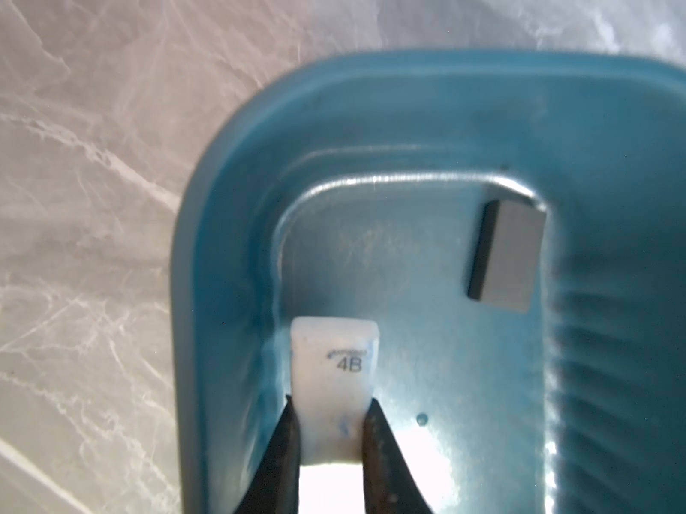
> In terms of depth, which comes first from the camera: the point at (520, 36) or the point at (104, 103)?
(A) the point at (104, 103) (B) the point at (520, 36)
(A) the point at (104, 103)
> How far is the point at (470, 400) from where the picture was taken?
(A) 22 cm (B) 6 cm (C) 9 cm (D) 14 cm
(D) 14 cm
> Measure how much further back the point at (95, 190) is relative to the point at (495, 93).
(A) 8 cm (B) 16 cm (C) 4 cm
(C) 4 cm
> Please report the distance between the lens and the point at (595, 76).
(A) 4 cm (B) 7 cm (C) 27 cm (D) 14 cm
(B) 7 cm
